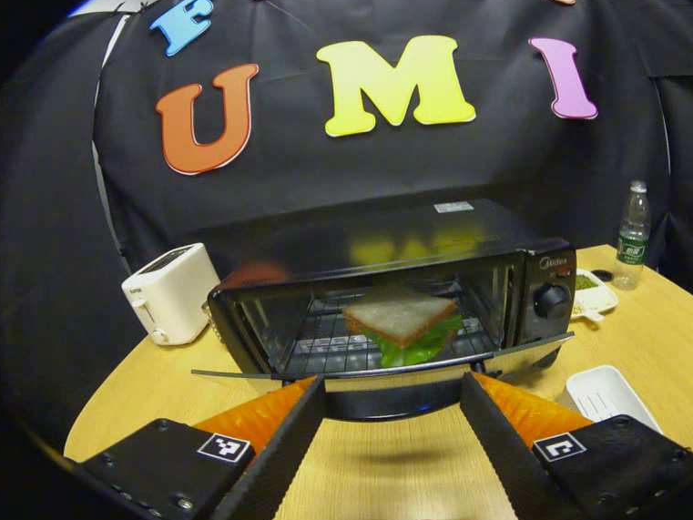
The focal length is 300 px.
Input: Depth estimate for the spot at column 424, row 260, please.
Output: 0.214 m
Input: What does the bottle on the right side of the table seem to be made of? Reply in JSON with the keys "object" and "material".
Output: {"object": "bottle", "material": "clear plastic"}
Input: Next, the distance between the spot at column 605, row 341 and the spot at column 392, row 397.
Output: 0.341 m
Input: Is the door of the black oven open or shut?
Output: Open
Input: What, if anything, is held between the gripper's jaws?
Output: The gripper doesn't appear to be holding anything between its jaws.
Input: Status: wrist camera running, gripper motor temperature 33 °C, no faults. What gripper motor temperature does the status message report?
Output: The status message reports a gripper motor temperature of 33 °C.
